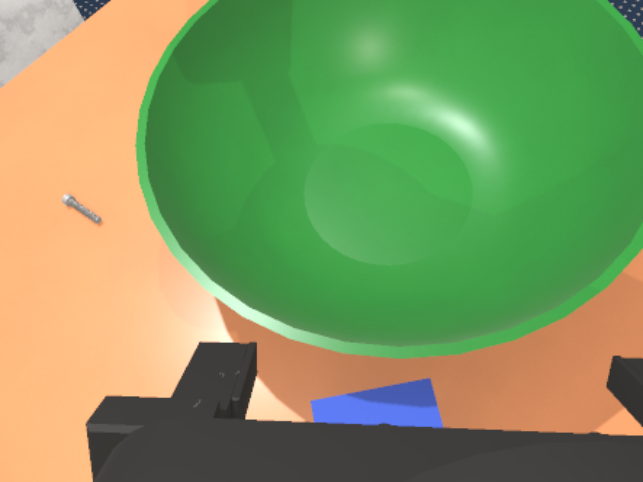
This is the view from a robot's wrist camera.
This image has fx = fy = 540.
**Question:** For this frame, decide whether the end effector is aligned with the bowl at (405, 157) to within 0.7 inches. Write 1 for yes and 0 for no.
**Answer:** 0

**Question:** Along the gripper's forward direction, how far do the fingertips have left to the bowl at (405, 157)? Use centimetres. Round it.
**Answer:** around 10 centimetres

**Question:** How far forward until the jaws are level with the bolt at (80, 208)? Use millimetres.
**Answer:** around 90 millimetres

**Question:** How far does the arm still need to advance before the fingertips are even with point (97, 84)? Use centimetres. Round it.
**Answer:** around 14 centimetres

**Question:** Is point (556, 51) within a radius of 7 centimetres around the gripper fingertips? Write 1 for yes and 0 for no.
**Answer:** 0

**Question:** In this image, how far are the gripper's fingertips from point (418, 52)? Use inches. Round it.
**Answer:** around 6 inches

